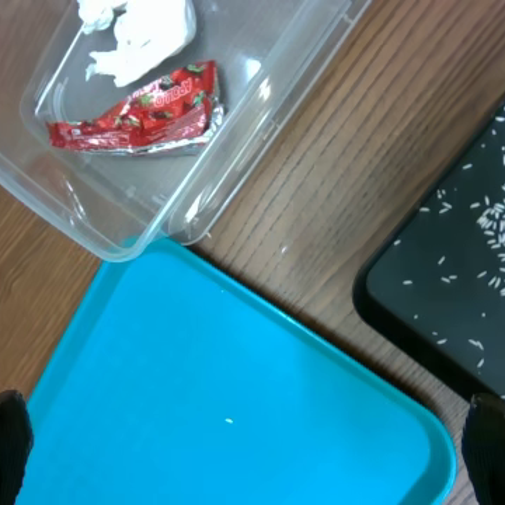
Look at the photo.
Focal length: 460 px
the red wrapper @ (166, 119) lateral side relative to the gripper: left
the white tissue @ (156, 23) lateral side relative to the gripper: left
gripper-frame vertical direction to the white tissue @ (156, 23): up
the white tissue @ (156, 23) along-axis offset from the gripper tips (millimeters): 272
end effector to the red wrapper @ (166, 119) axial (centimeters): 26.3
